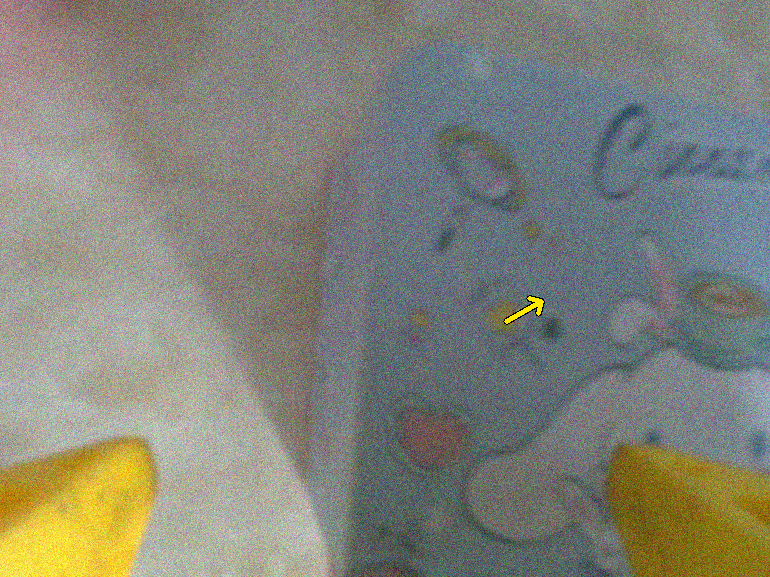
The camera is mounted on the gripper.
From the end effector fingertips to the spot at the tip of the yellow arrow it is 2 inches.
